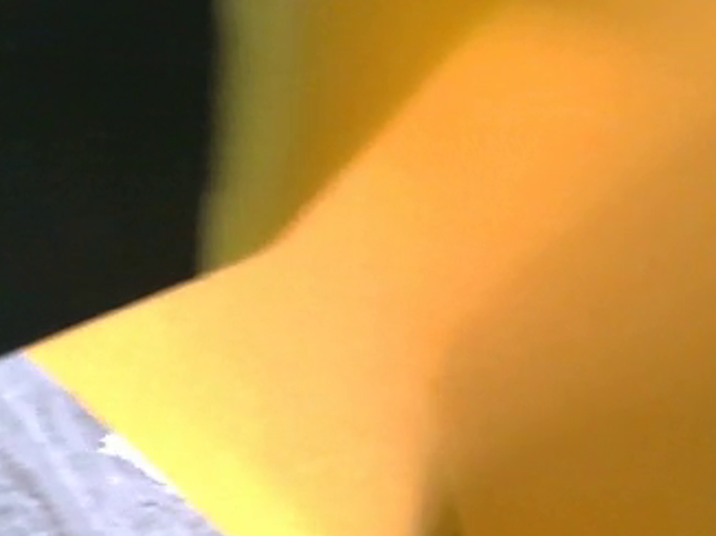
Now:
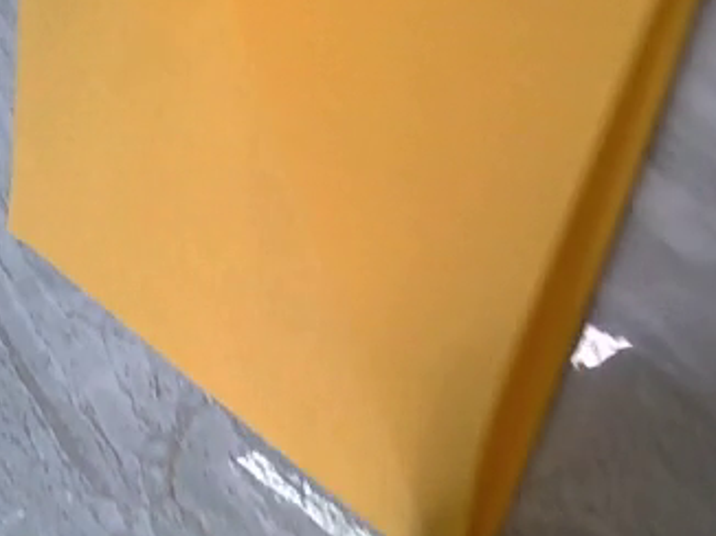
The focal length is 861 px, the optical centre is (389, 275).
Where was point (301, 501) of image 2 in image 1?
out of view
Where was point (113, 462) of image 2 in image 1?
out of view
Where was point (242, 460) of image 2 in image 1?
out of view
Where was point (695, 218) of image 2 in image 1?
out of view
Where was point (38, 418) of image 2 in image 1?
out of view
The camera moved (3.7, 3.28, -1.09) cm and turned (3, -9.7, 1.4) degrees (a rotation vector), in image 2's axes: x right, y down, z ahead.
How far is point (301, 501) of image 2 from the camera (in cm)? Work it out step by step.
Same point in image 1: out of view, so can't triangulate
Estimated depth ≈ 10.7 cm
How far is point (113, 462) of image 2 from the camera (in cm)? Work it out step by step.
Same point in image 1: out of view, so can't triangulate
Estimated depth ≈ 13.4 cm
